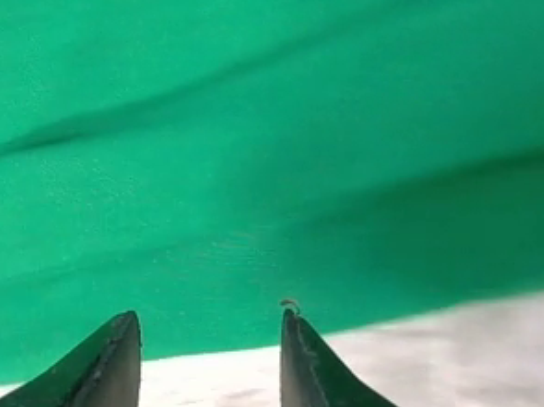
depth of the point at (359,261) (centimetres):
17.9
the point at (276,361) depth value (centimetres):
19.7
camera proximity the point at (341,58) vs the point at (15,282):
point at (341,58)
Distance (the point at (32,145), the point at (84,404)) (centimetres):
11.4
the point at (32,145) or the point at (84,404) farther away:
point at (32,145)
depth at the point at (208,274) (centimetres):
19.2
